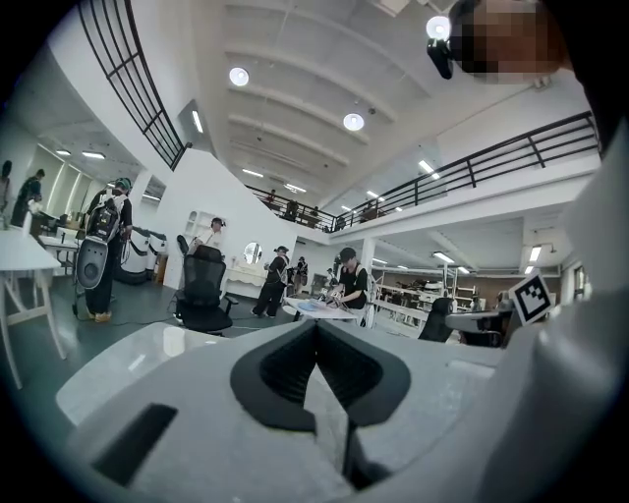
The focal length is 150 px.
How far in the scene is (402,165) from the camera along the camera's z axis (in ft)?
14.708

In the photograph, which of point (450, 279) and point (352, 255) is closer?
point (352, 255)

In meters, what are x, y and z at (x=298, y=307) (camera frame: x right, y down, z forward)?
(-0.169, 0.645, 1.494)

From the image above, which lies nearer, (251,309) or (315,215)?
(251,309)

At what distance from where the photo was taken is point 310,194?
28.067 feet

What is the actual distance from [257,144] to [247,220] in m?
4.372

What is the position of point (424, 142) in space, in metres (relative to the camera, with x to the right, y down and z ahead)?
(3.020, -2.872, 3.023)

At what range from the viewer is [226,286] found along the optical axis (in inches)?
129.13

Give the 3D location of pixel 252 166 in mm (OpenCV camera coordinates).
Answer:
(-3276, -4254, 6937)

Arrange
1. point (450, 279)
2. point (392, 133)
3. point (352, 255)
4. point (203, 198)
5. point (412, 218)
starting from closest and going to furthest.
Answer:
point (352, 255) → point (450, 279) → point (412, 218) → point (203, 198) → point (392, 133)

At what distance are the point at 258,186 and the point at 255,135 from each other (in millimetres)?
2840

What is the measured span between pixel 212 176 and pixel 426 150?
6.422 meters

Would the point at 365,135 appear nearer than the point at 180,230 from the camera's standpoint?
No

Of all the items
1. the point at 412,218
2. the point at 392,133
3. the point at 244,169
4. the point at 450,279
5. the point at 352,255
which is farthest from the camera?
the point at 244,169

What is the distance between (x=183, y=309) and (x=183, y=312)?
6.2 centimetres

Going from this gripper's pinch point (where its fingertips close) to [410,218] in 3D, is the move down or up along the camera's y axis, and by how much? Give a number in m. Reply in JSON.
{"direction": "up", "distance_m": 0.656}

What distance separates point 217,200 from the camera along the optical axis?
3.338 meters

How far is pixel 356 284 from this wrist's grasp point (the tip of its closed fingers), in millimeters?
1834

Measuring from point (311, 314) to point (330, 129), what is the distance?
6030 mm

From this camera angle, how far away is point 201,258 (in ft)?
4.928

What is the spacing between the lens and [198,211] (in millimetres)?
3088

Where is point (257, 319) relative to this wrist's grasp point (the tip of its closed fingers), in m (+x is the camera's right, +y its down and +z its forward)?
(-1.063, 1.314, 2.413)

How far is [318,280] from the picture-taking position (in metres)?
6.684

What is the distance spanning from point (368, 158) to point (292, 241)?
13.659 ft

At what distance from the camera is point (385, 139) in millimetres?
4094

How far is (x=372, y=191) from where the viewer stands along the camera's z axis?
6201 mm

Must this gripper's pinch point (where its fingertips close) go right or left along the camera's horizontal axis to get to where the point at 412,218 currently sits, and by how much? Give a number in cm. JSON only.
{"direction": "right", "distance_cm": 203.9}
